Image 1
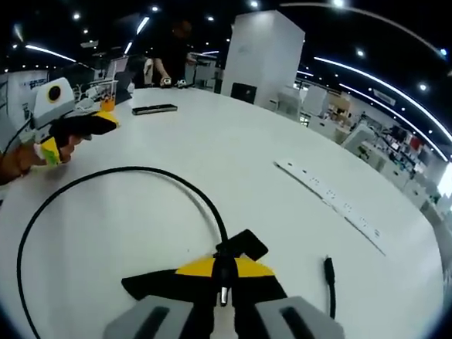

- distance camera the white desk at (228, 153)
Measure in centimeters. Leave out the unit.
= 32.0
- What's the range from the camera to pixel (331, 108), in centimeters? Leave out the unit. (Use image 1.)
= 201.8
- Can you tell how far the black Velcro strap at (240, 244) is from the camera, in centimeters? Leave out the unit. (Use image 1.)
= 15.0
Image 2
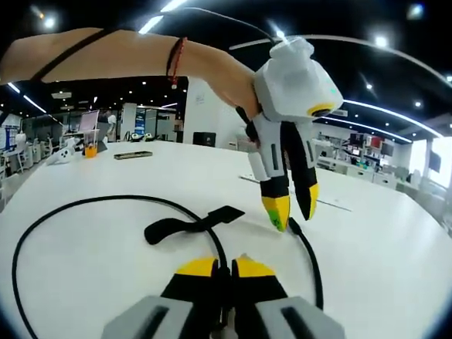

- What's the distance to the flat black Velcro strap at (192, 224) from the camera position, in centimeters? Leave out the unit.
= 17.0
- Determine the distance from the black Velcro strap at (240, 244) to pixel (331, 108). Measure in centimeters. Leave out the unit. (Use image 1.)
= 269.0
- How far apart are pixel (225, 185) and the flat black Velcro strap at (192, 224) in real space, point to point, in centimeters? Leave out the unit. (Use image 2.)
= 18.2
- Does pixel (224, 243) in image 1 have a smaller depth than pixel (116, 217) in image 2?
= Yes
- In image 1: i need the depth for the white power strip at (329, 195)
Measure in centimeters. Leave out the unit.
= 25.7
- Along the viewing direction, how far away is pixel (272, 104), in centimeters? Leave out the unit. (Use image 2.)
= 13.3
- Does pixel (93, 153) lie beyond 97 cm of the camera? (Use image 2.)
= No
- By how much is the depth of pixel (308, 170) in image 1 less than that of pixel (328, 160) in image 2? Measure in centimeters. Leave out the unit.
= 176.9
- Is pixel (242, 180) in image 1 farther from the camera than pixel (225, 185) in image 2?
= No
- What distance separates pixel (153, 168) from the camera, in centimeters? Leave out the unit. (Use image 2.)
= 43.8
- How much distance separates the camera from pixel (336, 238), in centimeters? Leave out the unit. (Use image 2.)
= 16.4
